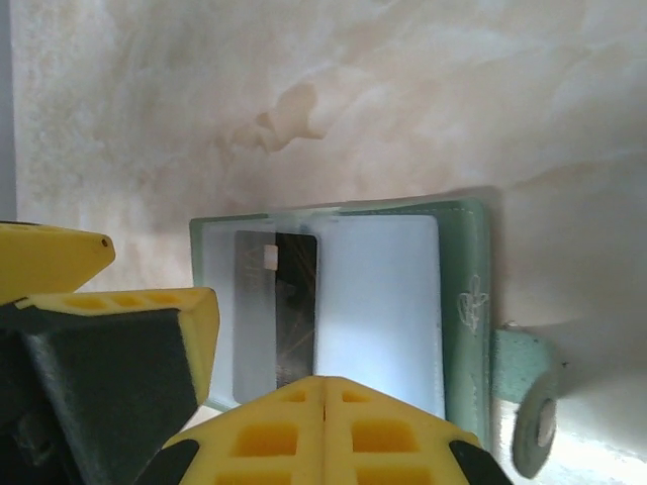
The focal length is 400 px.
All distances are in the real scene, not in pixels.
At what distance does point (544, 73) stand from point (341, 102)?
2.92 inches

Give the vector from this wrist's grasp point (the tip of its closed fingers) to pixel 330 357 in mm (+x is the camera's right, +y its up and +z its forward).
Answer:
(2, -10, 70)

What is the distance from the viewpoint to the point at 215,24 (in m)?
0.216

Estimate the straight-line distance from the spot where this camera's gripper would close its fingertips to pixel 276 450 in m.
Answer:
0.022

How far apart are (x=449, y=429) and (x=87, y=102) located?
0.391 metres

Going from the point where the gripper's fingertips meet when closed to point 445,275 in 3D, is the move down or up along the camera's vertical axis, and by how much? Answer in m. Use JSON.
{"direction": "up", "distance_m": 0.026}

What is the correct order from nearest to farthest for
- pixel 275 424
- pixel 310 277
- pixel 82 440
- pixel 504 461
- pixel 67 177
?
1. pixel 275 424
2. pixel 82 440
3. pixel 504 461
4. pixel 310 277
5. pixel 67 177

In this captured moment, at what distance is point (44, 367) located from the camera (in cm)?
9.2

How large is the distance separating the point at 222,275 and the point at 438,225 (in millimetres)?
116

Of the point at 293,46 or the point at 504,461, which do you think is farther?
the point at 293,46

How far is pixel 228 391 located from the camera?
0.209 m

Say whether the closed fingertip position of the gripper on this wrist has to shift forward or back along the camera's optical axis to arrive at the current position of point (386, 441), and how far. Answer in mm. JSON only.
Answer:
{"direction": "back", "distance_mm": 21}

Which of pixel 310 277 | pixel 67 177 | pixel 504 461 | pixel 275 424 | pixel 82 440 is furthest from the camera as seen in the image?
pixel 67 177

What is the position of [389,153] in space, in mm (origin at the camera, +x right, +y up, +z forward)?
(24, 35, 147)

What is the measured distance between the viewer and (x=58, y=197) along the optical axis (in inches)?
15.89

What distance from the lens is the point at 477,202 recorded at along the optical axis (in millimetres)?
126

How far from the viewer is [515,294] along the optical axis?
0.392ft

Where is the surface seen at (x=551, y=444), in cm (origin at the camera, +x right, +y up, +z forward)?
(6.6, -5.7, 11.4)

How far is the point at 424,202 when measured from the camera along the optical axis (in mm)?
138

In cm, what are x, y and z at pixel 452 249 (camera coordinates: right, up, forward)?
(4.3, -0.1, 13.2)

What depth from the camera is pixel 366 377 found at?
153 millimetres

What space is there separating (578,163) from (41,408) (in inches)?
5.98

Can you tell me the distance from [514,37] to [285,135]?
0.326 feet

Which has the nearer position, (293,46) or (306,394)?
(306,394)

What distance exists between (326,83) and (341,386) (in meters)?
0.127

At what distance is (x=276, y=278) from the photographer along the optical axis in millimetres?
179

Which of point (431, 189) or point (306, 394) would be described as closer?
point (306, 394)
